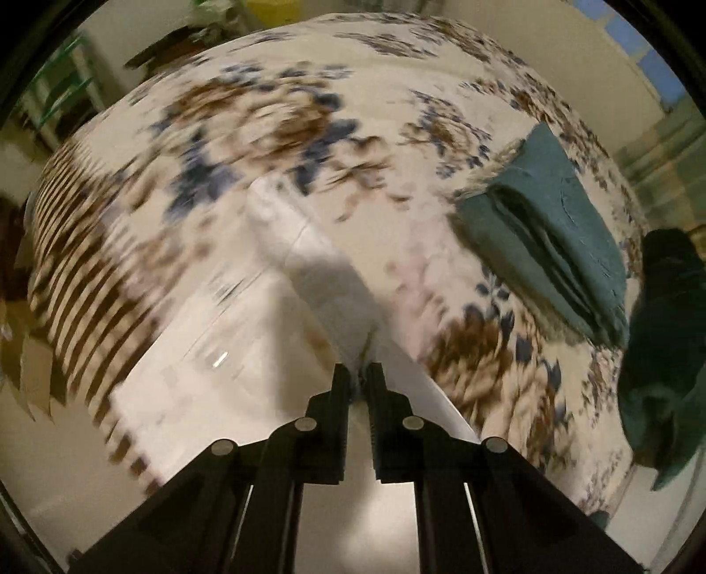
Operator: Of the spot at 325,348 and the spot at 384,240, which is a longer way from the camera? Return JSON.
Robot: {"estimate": "spot at 384,240"}
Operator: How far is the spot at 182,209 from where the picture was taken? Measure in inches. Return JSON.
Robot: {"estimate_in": 11.1}
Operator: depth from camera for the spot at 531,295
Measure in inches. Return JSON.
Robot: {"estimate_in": 14.4}
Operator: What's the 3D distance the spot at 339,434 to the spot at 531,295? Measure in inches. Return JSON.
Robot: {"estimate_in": 16.0}
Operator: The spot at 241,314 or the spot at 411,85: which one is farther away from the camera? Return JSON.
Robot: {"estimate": "spot at 411,85"}
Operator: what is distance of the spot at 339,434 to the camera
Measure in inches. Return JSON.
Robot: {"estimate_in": 2.9}
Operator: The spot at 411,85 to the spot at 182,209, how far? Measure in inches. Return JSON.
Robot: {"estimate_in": 19.2}
